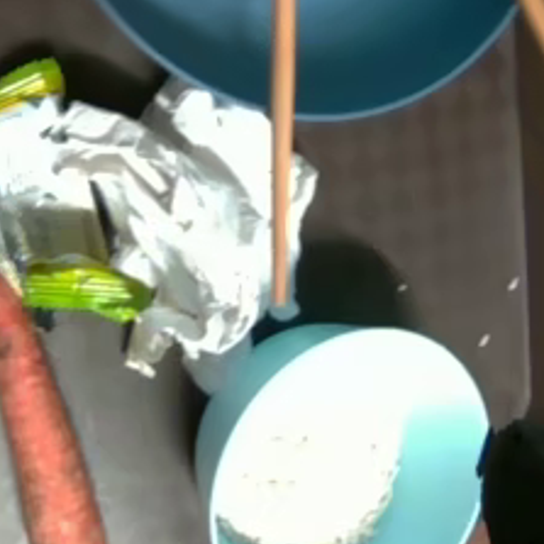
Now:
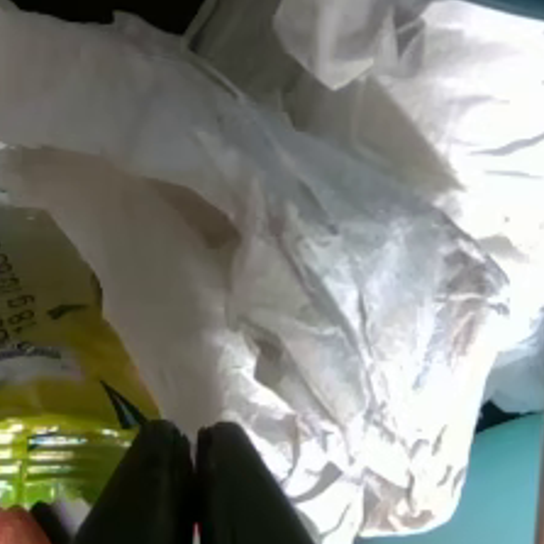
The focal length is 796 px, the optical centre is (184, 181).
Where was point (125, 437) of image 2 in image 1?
[118, 278]
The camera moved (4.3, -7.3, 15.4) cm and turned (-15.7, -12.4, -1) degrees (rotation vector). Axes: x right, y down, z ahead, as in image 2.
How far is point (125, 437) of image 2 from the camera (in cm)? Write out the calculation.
Same point in image 1: (118, 278)
Lens distortion: small
Corrected for the turn = (118, 278) rotated by (15.7, 12.4, 1) degrees = (292, 58)
Shift in y = 58 - 437 = -379 px
Pixels from centre = 58 - 181 = -123 px
Depth = (focal length * move down - pixels from centre * move ahead) / shift = (796 * (-7.3) - (-123) * 15.4) / (-379) = (-5810.8 - (-1894.2)) / (-379) = -3916.6 / (-379) = 10.3 cm
